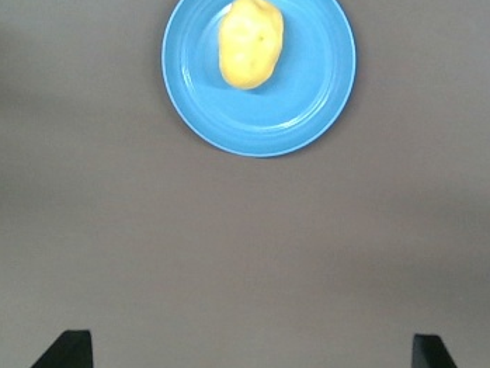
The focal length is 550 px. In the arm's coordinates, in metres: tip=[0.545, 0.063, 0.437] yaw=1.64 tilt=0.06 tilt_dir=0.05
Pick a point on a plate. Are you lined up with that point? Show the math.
Plate: at (275, 118)
Going straight down, the gripper lands at: (279, 134)
Offset right in the picture: about -0.003 m
Offset up in the picture: about 0.015 m
Picture right, in the arm's axes = (cos(yaw), sin(yaw)) = (cos(1.64), sin(1.64)) = (-0.069, 0.998)
Picture up, in the arm's axes = (-sin(yaw), cos(yaw)) = (-0.998, -0.069)
Move = offset right * picture right + offset up * picture up = -0.003 * (-0.069, 0.998) + 0.015 * (-0.998, -0.069) = (-0.015, -0.004) m
Goal = tip + move = (0.545, 0.063) + (-0.015, -0.004) = (0.530, 0.059) m
Length of the move = sqrt((-0.015)^2 + (-0.004)^2) = 0.016 m
Lined up (within 0.02 m)? 0.016 < 0.02, so yes
